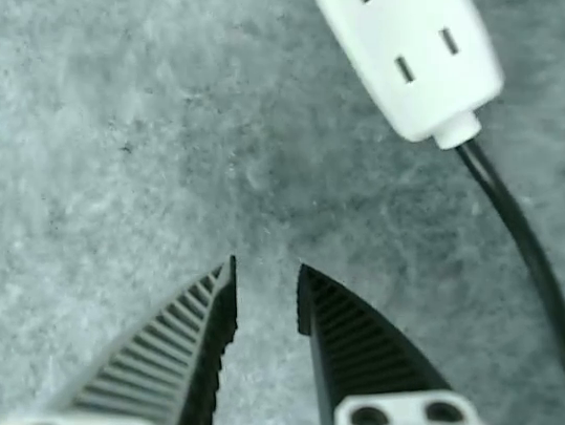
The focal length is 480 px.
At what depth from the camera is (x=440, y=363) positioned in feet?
0.429

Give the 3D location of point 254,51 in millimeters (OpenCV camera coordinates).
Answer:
(-8, -43, 127)

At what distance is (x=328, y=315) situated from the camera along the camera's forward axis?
0.347ft

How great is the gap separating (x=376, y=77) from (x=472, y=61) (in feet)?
0.067

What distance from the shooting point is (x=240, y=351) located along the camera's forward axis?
13.8cm

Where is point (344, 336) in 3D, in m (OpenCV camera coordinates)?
(0.013, 0.025, 0.099)

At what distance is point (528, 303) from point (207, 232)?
0.288ft

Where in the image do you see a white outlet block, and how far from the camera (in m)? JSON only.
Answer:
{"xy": [408, 41], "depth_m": 0.103}

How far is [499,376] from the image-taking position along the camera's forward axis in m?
0.129

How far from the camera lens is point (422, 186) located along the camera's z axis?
0.125 m

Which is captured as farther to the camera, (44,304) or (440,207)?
(44,304)

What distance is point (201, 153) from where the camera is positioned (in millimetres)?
133

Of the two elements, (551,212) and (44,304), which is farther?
(44,304)

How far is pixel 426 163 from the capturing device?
4.90 inches

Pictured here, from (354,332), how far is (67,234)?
91 millimetres

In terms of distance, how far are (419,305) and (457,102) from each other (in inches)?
2.16

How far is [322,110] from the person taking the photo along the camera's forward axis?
0.415ft
